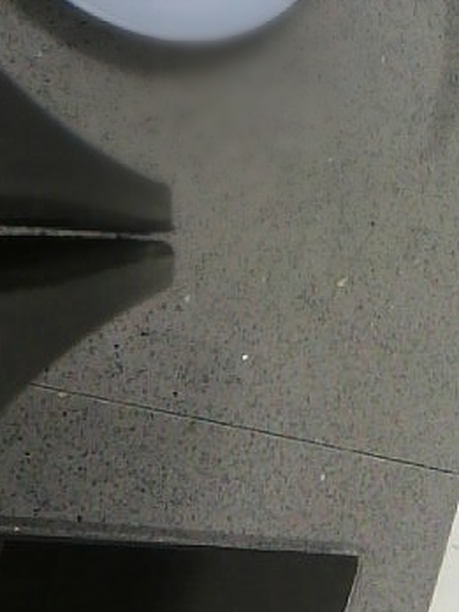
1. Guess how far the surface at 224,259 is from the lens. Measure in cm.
41.8cm
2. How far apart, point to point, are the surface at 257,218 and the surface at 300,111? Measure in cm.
5.9cm
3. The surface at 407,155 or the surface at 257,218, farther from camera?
the surface at 407,155
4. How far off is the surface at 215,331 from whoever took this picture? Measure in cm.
42.3cm
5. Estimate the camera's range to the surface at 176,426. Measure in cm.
41.8cm
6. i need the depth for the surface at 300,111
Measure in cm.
43.2cm
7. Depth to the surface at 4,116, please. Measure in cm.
7.8cm
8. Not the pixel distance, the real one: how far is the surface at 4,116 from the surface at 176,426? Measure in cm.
34.8cm
